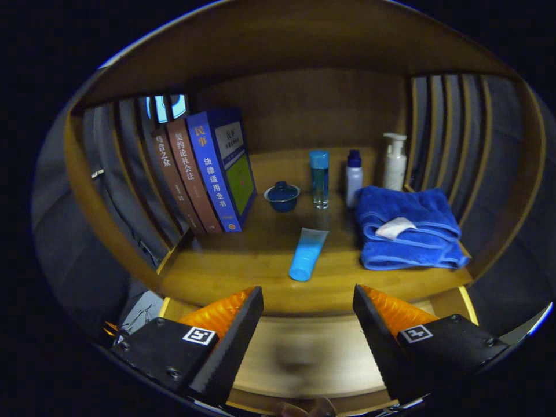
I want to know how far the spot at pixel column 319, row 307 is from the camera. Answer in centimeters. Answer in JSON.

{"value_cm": 18.5}

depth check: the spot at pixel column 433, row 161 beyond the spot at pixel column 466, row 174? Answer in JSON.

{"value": true}

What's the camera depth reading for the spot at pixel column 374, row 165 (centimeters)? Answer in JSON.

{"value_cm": 39.5}

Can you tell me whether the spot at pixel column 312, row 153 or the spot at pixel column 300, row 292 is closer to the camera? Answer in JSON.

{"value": "spot at pixel column 300, row 292"}

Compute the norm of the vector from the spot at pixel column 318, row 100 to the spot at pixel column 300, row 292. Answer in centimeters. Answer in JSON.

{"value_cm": 40.5}

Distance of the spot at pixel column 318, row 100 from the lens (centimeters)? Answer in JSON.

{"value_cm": 33.5}

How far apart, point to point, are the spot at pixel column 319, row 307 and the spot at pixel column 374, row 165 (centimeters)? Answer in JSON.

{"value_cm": 37.3}

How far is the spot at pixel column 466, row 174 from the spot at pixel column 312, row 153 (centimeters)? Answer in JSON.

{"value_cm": 26.7}

